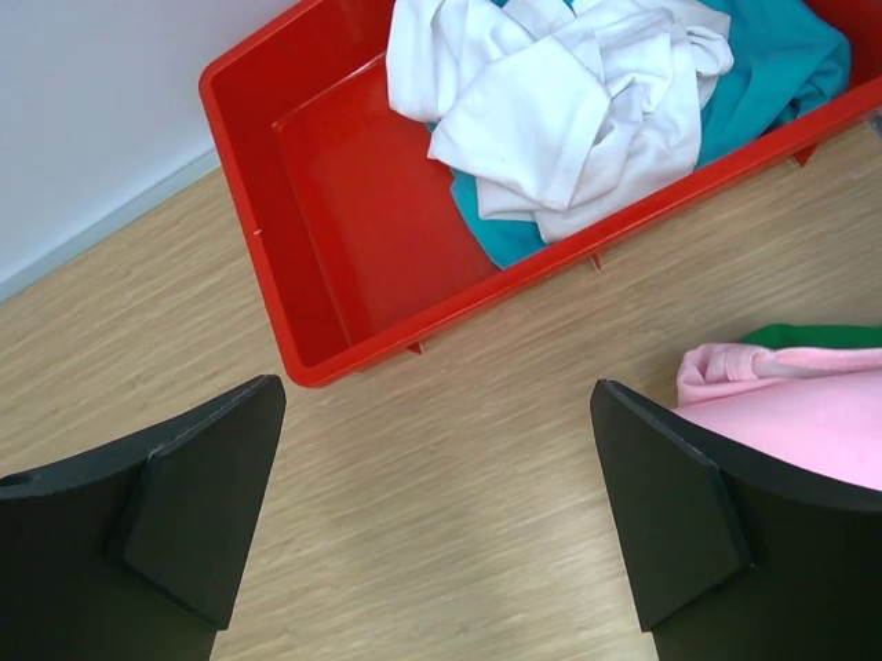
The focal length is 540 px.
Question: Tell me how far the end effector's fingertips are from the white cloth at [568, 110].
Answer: ~24.0 cm.

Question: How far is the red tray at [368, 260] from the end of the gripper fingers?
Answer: ~31.2 cm.

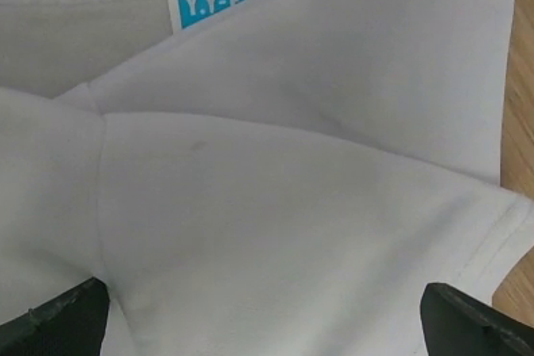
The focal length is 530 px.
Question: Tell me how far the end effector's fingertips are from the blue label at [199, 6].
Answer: ~7.8 cm.

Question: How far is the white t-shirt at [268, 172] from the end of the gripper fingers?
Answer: ~3.4 cm.

